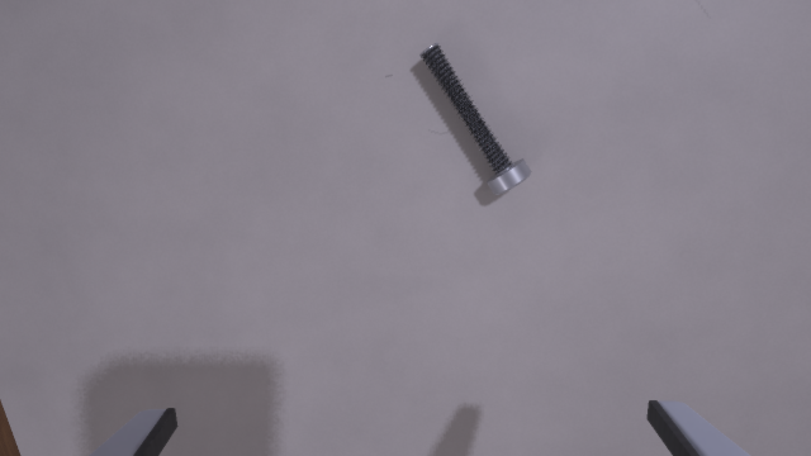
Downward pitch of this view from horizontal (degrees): 77 deg
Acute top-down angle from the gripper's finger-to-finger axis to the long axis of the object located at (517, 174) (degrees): 58 deg
